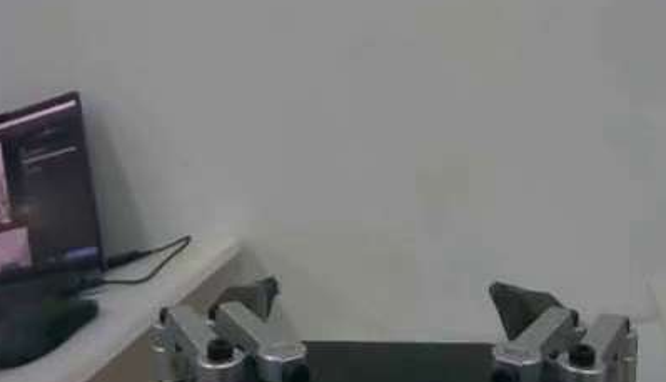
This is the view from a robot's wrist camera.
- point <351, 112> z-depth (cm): 69.8
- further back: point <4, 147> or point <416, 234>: point <4, 147>
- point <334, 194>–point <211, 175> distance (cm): 18.1
